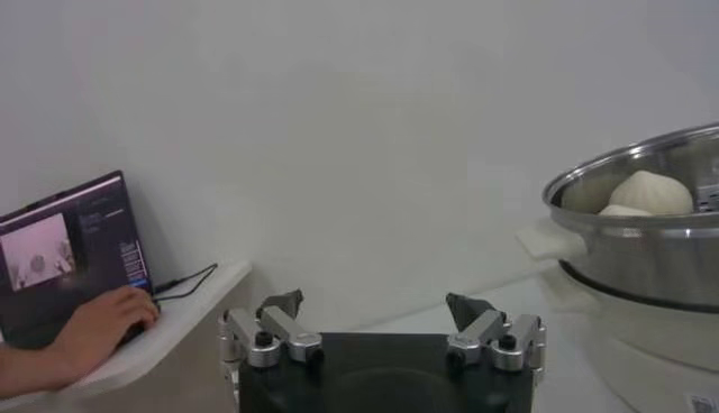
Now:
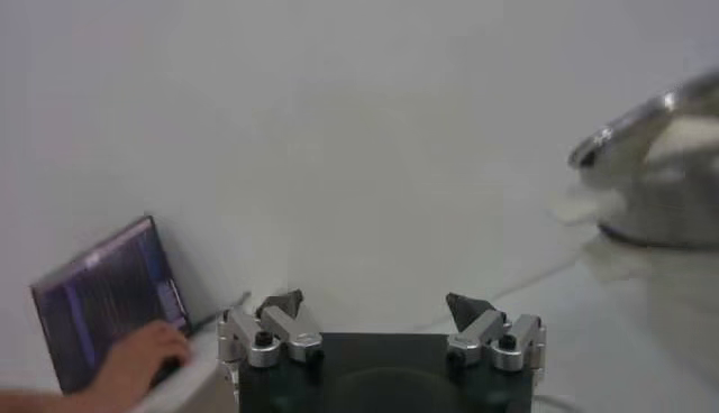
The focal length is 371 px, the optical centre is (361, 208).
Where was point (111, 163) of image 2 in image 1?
[84, 110]
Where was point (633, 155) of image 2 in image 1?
[598, 196]
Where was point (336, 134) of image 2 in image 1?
[326, 121]
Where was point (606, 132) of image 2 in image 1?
[578, 172]
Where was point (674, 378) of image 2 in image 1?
[594, 397]
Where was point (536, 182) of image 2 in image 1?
[507, 199]
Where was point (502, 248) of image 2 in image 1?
[466, 255]
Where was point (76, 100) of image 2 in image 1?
[50, 35]
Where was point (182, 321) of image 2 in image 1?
[143, 282]
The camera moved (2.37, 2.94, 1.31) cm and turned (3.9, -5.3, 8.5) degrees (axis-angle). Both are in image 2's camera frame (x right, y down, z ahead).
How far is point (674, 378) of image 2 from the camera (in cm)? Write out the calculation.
In image 1: (594, 397)
Lens distortion: small
With the camera's turn undone = (594, 397) rotated by (-3.9, 5.3, -8.5) degrees = (686, 401)
Parallax in y = 401 − 378 = 23 px
Pixels from centre = 401 − 208 = 193 px
Depth = (focal length × move down − pixels from centre × move ahead) ÷ parallax = (371 × 2.94 − 193 × 1.31) ÷ 23 = (1090.74 − 252.83) ÷ 23 = 837.91 ÷ 23 = 36.4 cm
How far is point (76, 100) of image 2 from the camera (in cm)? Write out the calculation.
In image 1: (50, 35)
Lens distortion: small
With the camera's turn undone = (50, 35) rotated by (-3.9, 5.3, -8.5) degrees = (93, 116)
Parallax in x = 93 − 76 = 17 px
Pixels from centre = 93 − 361 = -268 px
Depth = (focal length × move right − pixels from centre × move ahead) ÷ parallax = (371 × 2.37 − (-268) × 1.31) ÷ 17 = (879.27 − (-351.08)) ÷ 17 = 1230.35 ÷ 17 = 72.4 cm
